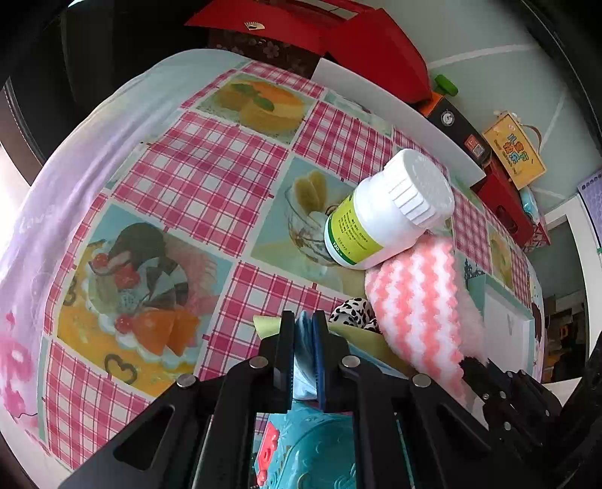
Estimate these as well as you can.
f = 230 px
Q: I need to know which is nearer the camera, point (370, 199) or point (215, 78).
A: Point (370, 199).
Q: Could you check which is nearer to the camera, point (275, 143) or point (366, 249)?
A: Point (366, 249).
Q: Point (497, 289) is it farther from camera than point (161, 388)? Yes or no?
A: Yes.
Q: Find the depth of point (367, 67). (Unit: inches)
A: Approx. 11.2 inches.
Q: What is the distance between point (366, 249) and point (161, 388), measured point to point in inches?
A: Approx. 6.9 inches.
